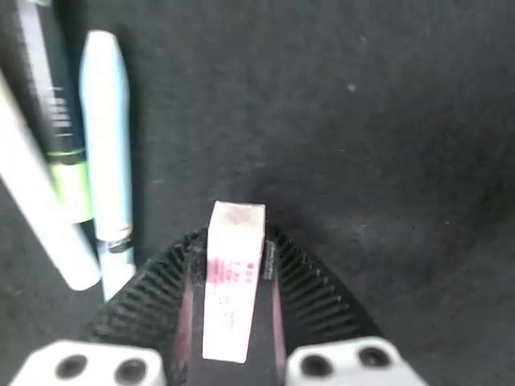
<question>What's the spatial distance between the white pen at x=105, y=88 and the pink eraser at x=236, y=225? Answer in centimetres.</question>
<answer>Roughly 6.0 centimetres</answer>
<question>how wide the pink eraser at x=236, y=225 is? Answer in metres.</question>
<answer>Roughly 0.017 metres</answer>
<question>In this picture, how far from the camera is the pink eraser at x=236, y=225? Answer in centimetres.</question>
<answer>Roughly 11.6 centimetres</answer>
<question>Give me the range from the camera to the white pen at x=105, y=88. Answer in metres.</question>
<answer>Roughly 0.115 metres</answer>
